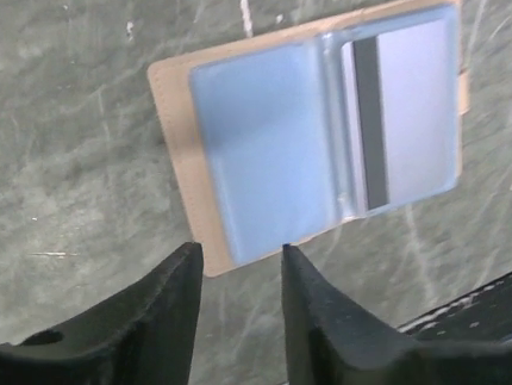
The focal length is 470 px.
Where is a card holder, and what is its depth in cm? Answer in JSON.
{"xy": [304, 131], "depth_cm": 21.4}
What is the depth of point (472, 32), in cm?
24.6
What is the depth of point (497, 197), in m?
0.300
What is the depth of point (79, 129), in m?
0.181
